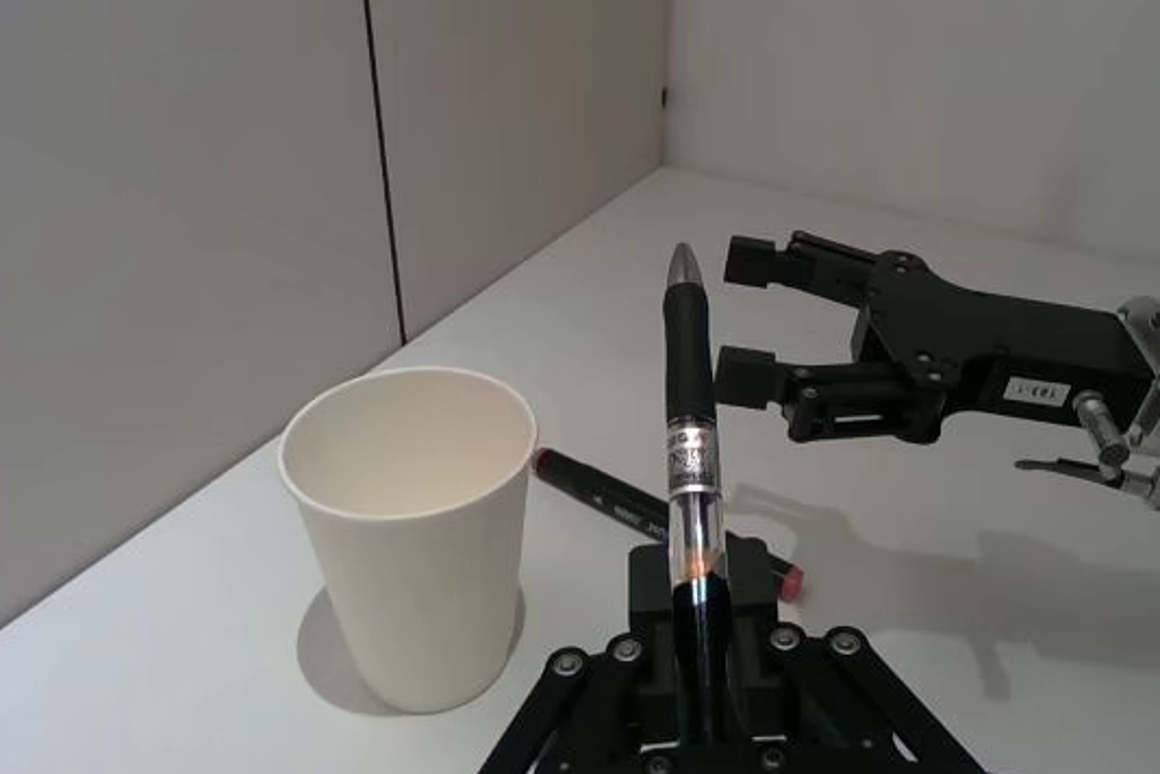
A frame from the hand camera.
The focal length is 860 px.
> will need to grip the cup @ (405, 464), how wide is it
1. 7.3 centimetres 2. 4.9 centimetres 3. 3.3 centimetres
1.
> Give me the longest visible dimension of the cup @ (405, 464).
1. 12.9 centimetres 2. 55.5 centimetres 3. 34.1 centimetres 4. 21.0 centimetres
1.
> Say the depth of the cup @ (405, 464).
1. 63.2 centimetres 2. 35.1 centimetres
2.
